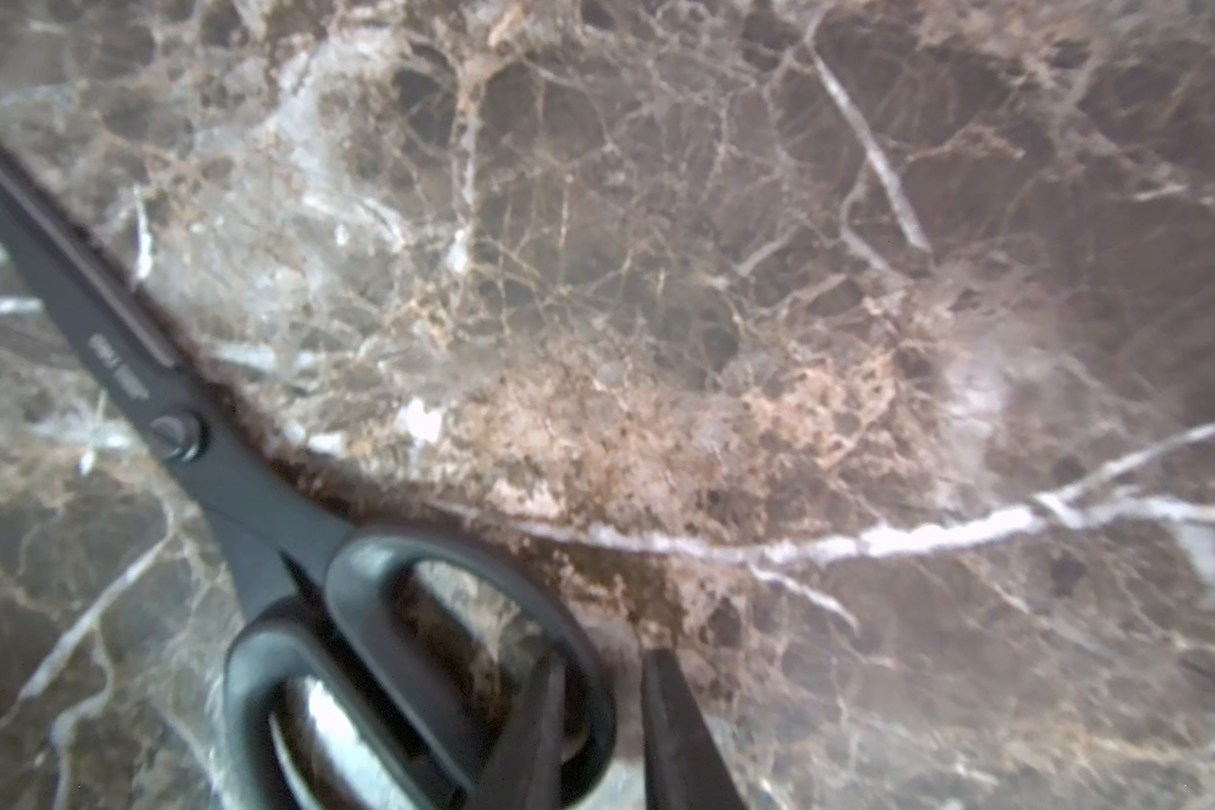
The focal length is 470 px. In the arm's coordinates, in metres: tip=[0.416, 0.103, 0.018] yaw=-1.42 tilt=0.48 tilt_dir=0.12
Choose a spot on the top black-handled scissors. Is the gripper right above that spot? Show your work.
Top black-handled scissors: pixel (315, 571)
Where the gripper would land: (597, 684)
Error right in the image ≈ -0.057 m
Error up in the image ≈ 0.022 m
Image right, in the arm's axes = (cos(yaw), sin(yaw)) = (cos(-1.42), sin(-1.42)) = (0.150, -0.989)
Image up, in the arm's axes = (-sin(yaw), cos(yaw)) = (0.989, 0.150)
Move = error right × image right + error up × image up = -0.057 × (0.150, -0.989) + 0.022 × (0.989, 0.150) = (0.013, 0.060) m
Target = tip + move = (0.416, 0.103) + (0.013, 0.060) = (0.429, 0.163) m
Distance to move = √(0.013² + 0.060²) = 0.061 m
Lined up (within 0.02 m)? 0.061 ≥ 0.02, so no
